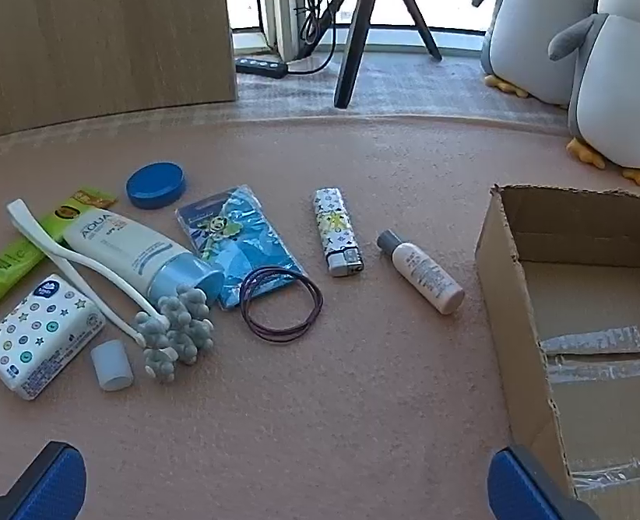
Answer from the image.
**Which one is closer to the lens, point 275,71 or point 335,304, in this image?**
point 335,304

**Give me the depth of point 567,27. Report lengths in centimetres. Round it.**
42

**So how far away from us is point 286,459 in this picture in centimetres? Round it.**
23

